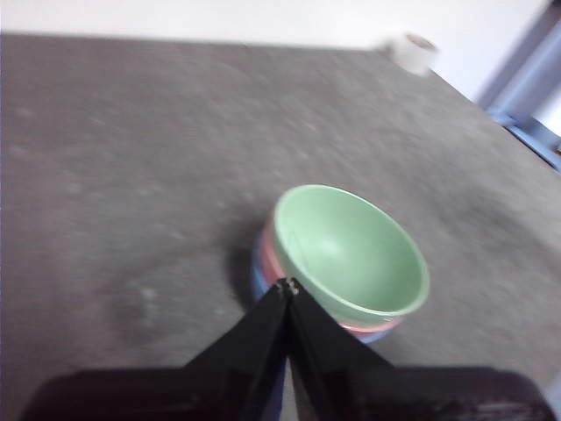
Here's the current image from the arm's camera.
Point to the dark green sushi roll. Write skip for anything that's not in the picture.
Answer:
skip
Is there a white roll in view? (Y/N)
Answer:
Y
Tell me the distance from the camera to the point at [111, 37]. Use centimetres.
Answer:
~67.5 centimetres
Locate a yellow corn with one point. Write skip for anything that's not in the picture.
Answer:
skip
